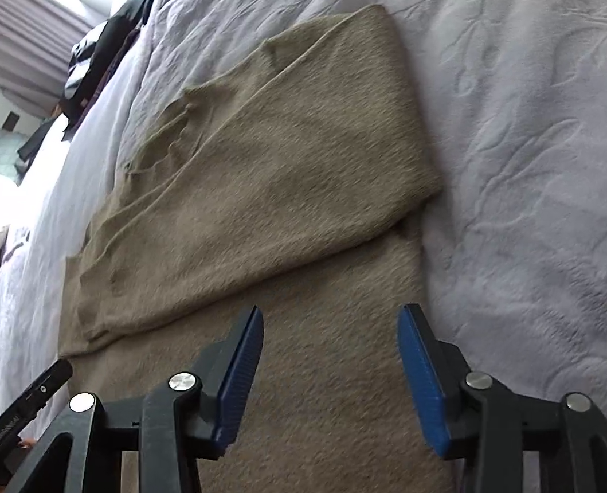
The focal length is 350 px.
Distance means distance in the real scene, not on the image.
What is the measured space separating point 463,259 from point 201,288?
5.92 inches

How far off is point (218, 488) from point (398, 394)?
0.123 meters

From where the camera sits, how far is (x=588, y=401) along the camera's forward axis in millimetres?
60

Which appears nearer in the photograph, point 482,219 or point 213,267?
point 482,219

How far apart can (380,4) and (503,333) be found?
0.226 meters

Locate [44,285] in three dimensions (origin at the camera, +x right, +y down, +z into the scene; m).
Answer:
(-0.449, 0.073, 0.487)

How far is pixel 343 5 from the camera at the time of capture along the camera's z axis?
22.0 cm

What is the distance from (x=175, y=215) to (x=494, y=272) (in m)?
0.234

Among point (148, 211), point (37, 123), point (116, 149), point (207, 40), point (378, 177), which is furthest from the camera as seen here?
point (37, 123)

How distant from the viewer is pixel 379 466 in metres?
0.114

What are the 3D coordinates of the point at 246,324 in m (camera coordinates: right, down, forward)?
(-0.017, 0.023, 0.102)

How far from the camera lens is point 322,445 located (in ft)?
0.436

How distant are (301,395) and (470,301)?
8.3 centimetres

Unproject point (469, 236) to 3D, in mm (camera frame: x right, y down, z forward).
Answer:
(65, -3, 129)

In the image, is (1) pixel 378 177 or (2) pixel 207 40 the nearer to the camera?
(1) pixel 378 177

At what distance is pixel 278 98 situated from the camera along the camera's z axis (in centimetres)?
22.0

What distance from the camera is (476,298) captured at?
0.118m

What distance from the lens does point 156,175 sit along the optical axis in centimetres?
31.8

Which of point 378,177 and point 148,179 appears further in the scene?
point 148,179

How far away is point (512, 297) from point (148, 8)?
3.134 ft

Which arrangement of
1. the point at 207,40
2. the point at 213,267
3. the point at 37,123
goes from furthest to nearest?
the point at 37,123 > the point at 207,40 > the point at 213,267

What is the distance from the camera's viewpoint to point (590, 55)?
0.322ft

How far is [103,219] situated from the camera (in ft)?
1.250
